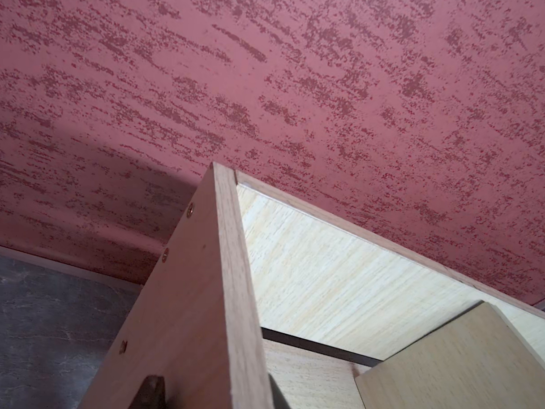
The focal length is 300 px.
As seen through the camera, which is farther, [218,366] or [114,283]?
[114,283]

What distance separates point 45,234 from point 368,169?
0.487 m

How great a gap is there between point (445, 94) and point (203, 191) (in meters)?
0.382

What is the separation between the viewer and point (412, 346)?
24.4cm

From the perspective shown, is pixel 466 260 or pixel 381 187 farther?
pixel 466 260

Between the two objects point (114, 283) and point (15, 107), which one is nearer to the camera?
point (15, 107)

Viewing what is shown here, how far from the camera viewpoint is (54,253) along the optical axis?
425 millimetres

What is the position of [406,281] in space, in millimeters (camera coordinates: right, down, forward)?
(75, 43, 196)

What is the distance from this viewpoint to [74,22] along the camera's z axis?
269mm

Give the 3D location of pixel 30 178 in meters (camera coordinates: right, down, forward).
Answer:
(-0.321, -0.034, 0.346)

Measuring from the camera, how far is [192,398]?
74 millimetres

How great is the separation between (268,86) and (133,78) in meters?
0.151

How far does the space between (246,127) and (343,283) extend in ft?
0.802

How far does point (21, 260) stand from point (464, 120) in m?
0.633

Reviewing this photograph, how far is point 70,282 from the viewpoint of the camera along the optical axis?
15.88 inches

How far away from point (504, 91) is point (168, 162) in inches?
16.30

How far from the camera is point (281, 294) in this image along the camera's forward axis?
181 mm

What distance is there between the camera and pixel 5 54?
0.266 metres

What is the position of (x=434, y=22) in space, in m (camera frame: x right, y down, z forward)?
(0.159, -0.174, 0.360)

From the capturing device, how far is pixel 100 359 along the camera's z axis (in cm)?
35.9

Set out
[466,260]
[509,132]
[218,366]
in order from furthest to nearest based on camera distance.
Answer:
[466,260], [509,132], [218,366]

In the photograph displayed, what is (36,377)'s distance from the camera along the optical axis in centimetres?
30.1

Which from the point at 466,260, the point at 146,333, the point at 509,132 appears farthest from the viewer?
the point at 466,260
